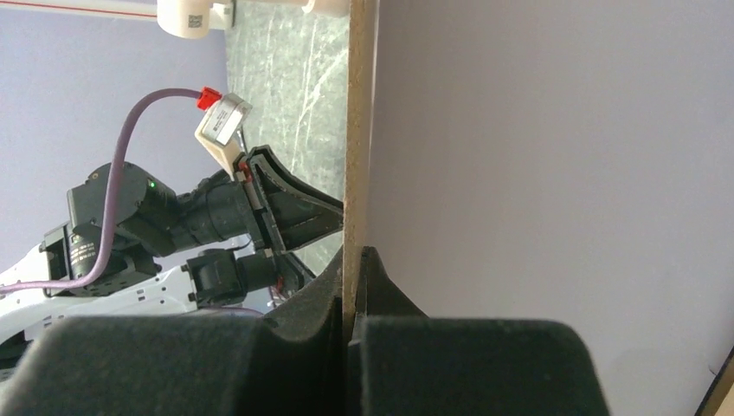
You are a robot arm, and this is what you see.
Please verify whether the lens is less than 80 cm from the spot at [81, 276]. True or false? true
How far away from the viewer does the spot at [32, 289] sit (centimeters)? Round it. Maybe 36 cm.
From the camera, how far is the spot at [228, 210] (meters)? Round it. It's about 0.36 m away.
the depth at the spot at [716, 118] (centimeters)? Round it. Looks like 17 cm.
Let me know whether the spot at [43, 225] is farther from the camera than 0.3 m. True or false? true
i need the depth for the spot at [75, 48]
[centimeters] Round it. It's about 63 cm away.
